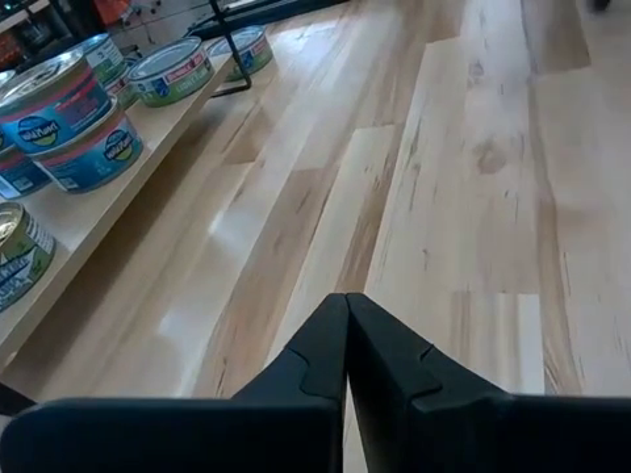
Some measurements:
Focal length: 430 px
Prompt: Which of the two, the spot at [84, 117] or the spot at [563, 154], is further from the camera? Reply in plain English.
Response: The spot at [84, 117], I'd say.

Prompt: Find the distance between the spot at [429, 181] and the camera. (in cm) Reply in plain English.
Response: Around 29 cm.

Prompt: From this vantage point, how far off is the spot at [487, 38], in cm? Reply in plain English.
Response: Close to 40 cm.

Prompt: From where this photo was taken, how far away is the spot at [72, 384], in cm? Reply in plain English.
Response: About 26 cm.

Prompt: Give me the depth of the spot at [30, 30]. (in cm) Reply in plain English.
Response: Estimated at 328 cm.

